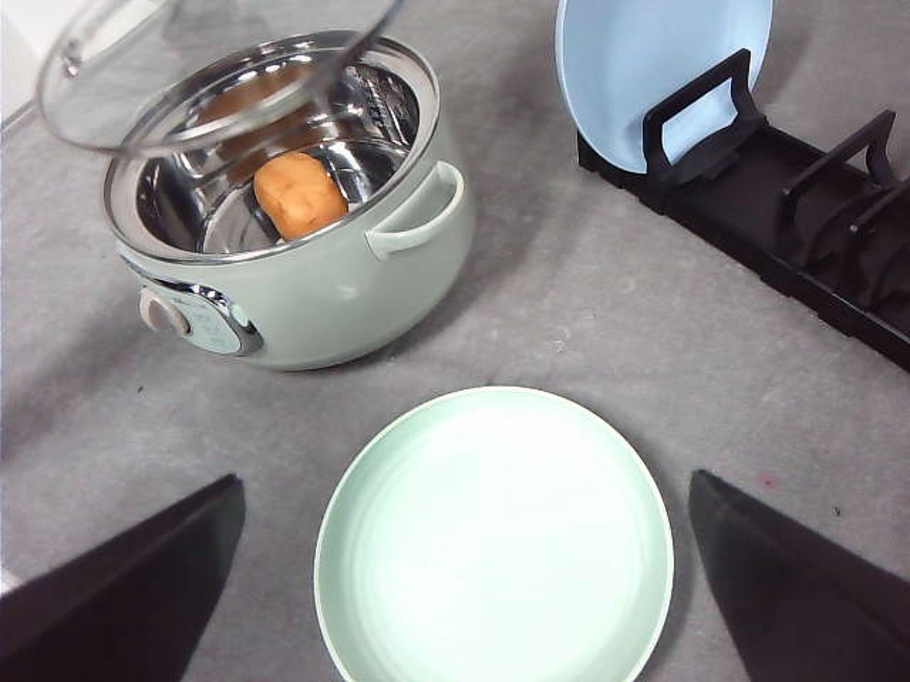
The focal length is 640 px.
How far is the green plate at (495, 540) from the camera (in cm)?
36.2
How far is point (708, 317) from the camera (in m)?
0.445
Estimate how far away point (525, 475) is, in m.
0.395
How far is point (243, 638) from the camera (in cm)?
37.9
